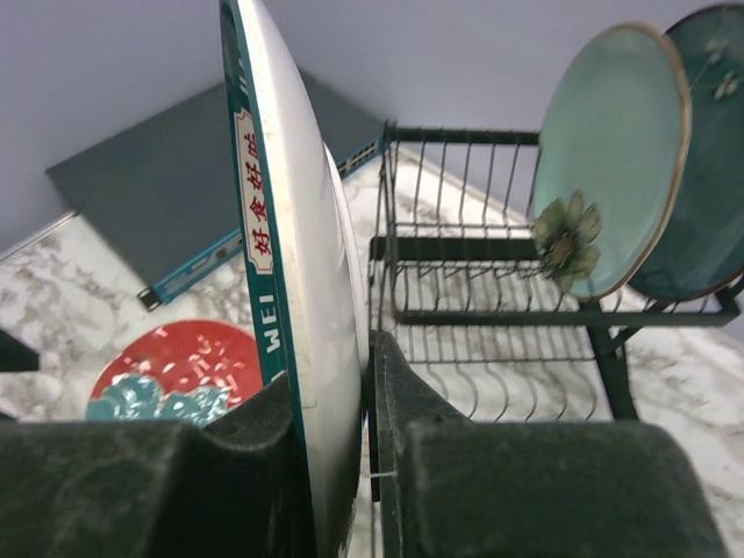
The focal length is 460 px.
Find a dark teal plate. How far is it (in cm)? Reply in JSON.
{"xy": [695, 258], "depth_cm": 32.2}
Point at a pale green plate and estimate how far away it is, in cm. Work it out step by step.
Position in the image: (616, 127)
Edge pixels: (575, 296), (643, 25)
Size in the image = sqrt((643 - 575)**2 + (296 - 25)**2) = 279 px
Actual size ~ 18.8 cm
Depth = focal length * actual size / size in the image = 460 * 18.8 / 279 = 31.0 cm
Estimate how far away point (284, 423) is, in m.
0.076
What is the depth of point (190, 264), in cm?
58.7
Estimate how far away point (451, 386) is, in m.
0.554
